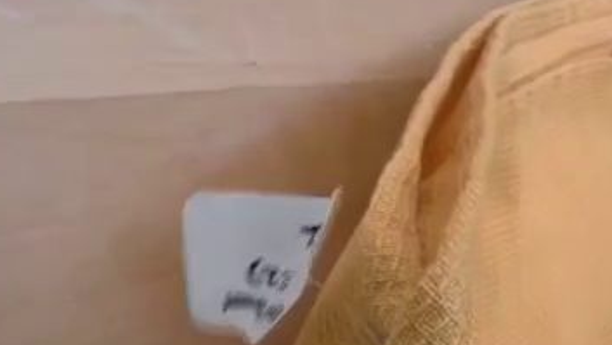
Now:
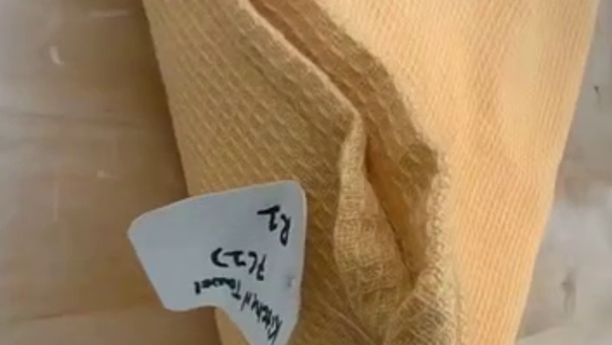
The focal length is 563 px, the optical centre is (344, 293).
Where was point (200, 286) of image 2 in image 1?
moved
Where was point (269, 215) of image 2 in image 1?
moved
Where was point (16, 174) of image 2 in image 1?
out of view
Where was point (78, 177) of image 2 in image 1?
out of view
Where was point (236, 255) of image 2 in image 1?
moved
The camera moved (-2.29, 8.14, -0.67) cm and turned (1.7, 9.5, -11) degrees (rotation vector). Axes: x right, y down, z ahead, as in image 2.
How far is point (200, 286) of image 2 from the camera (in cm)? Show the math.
Same point in image 1: it moved, so can't triangulate
Estimated depth ~ 11.5 cm
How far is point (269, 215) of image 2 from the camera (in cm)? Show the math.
Same point in image 1: it moved, so can't triangulate
Estimated depth ~ 11.2 cm
